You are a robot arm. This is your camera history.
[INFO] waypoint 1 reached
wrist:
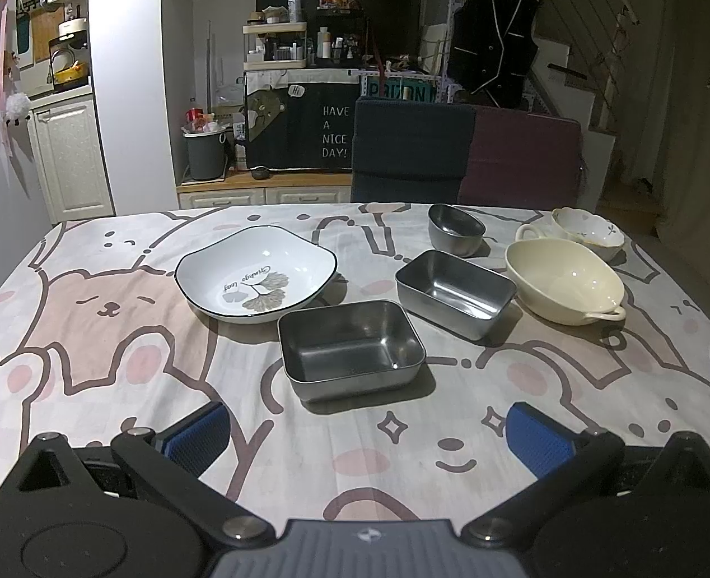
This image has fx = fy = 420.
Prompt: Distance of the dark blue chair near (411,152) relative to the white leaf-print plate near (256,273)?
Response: Approximately 0.91 m

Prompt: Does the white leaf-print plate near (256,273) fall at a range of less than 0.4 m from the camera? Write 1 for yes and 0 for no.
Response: 0

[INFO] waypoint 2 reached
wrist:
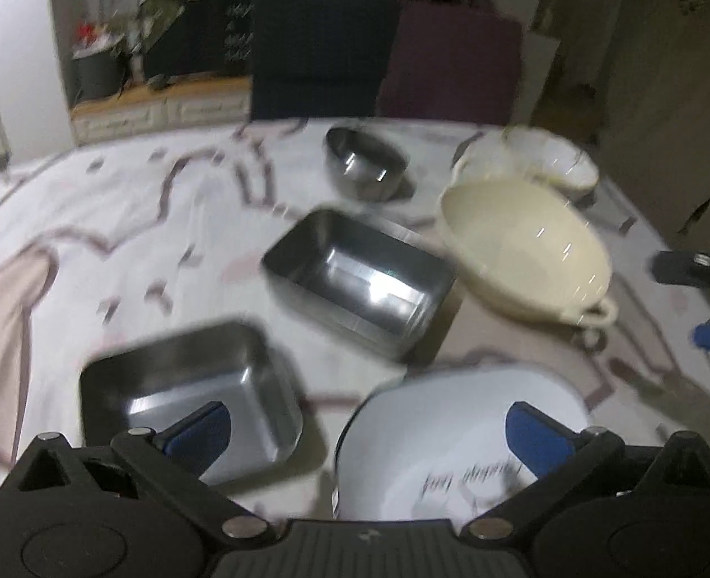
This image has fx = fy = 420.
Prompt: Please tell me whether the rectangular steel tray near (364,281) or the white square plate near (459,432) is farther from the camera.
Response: The rectangular steel tray

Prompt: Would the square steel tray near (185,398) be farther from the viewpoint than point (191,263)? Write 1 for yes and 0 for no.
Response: 0

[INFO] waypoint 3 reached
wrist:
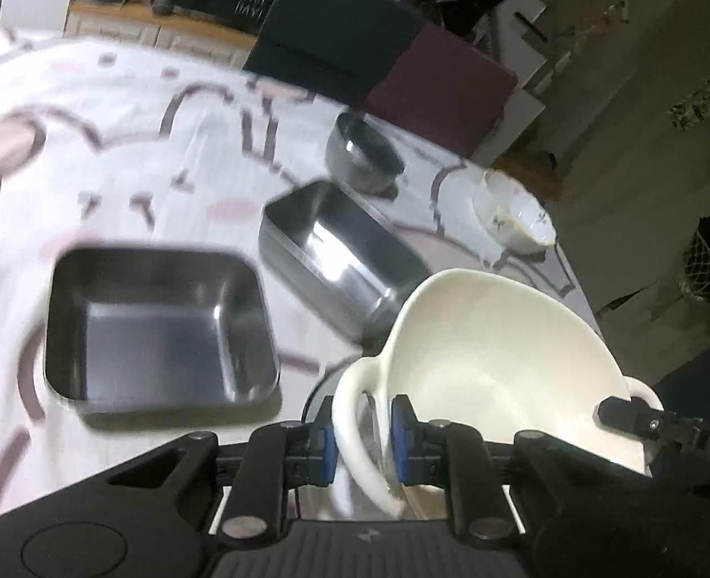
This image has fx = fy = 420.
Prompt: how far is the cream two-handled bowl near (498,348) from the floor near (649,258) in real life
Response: Approximately 2.59 m

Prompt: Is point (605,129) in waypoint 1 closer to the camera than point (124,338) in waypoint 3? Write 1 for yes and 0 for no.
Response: 0

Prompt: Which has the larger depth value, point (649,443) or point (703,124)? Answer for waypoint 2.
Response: Point (703,124)

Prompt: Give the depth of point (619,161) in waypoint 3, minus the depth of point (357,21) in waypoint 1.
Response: 0.47 m

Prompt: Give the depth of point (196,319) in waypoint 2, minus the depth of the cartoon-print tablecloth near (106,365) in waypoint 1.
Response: -0.10 m

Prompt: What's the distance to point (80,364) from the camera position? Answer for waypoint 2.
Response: Approximately 0.28 m

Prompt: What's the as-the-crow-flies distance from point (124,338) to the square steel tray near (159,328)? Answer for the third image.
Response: Approximately 0.03 m

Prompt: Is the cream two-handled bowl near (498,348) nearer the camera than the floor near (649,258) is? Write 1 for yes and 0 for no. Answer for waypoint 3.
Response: 1

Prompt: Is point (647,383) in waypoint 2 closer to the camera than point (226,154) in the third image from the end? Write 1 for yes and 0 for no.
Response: 1

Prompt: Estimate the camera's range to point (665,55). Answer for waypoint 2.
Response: Approximately 1.78 m

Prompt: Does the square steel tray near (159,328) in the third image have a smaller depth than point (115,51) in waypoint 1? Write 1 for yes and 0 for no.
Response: 1

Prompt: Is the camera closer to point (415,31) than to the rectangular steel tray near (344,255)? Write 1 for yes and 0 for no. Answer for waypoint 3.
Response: 0

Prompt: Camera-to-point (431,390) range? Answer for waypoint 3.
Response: Approximately 0.19 m

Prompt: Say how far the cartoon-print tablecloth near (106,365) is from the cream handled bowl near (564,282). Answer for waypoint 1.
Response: Approximately 0.64 m

